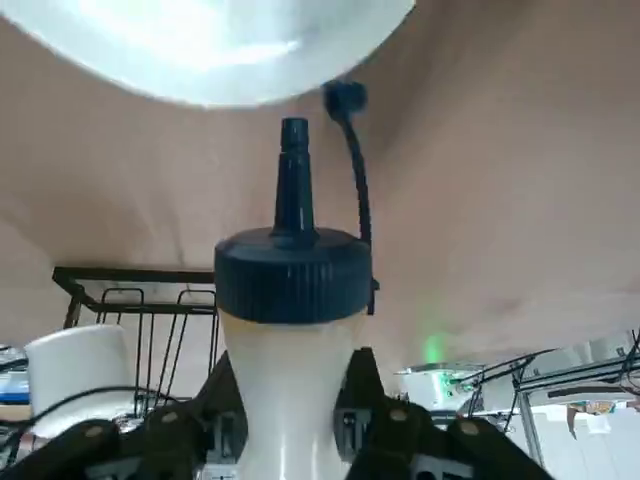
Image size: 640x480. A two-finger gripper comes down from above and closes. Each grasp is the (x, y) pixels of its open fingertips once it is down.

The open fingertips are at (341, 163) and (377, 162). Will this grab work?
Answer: Yes

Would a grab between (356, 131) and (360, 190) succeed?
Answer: Yes

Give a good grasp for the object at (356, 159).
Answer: [[325, 170], [395, 162]]

